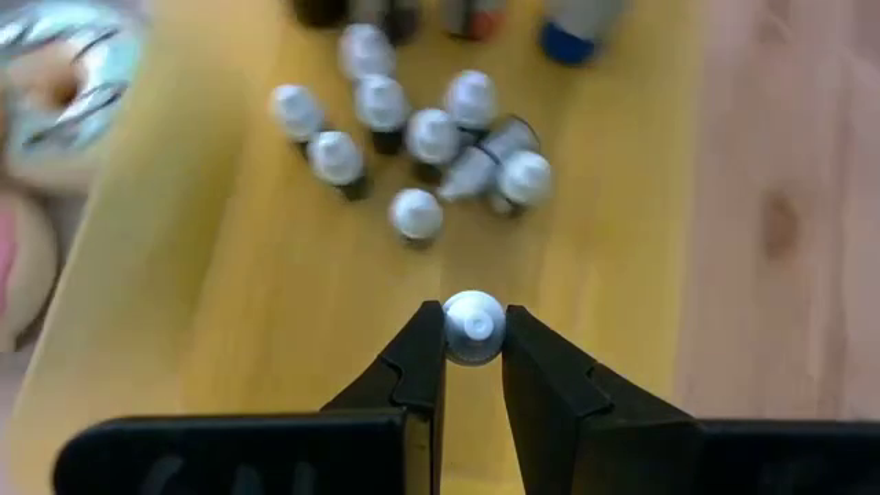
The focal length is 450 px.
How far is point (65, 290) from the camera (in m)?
0.131
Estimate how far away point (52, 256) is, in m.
0.185
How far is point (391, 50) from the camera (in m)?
0.220
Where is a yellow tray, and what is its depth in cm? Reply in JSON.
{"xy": [245, 282], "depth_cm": 19.7}
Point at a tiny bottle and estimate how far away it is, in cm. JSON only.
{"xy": [432, 132], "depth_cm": 16.9}
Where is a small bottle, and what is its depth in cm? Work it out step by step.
Position in the image: (380, 98)
Edges: (358, 114), (407, 114)
Apparent span = 407 − 358 = 49 px
Actual span ≈ 2.0 cm
Distance = focal length × actual span / apparent span = 450 × 2.0 / 49 = 18.4 cm
